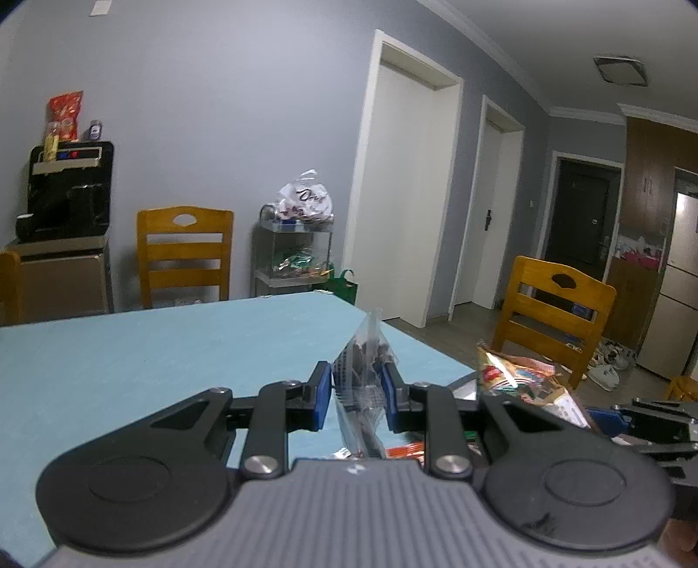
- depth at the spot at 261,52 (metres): 1.29
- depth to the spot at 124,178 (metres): 1.17
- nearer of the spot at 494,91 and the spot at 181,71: spot at 181,71
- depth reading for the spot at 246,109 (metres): 1.39
